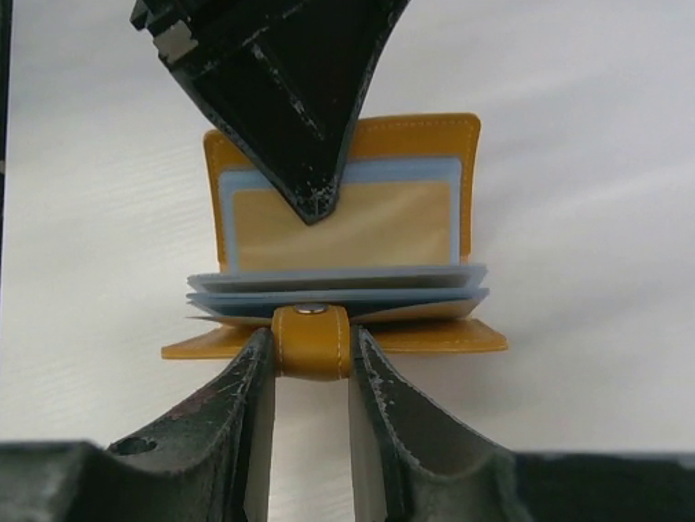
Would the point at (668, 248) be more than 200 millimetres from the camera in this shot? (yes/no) yes
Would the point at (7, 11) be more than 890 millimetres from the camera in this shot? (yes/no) no
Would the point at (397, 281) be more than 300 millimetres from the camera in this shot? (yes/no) no
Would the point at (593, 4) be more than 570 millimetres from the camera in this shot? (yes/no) no
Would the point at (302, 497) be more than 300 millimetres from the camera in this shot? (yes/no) no
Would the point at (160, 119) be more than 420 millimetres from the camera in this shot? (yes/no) no
